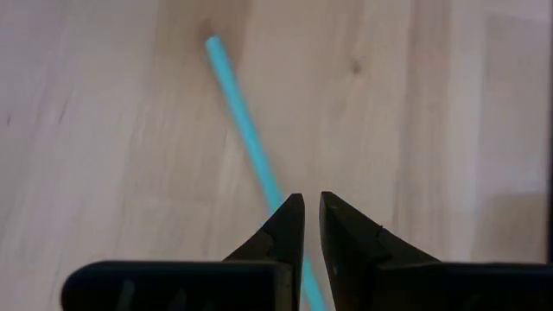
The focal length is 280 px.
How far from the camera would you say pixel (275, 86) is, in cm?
15.2 cm.

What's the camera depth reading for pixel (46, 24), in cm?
14.3 cm.

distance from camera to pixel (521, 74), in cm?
17.0 cm.

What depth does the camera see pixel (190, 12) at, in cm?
15.2 cm.

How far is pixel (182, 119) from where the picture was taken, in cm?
14.5 cm.

